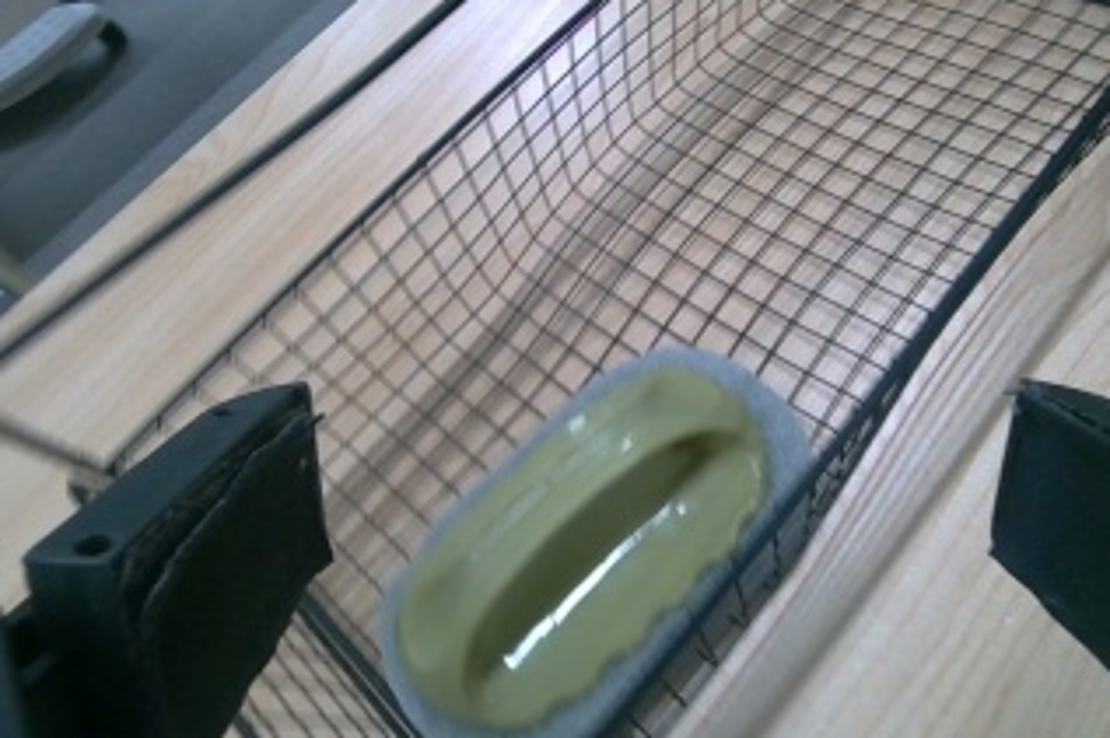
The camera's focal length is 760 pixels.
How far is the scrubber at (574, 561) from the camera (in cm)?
21.1
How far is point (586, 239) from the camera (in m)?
0.29
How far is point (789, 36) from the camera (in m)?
0.32
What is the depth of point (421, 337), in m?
0.29
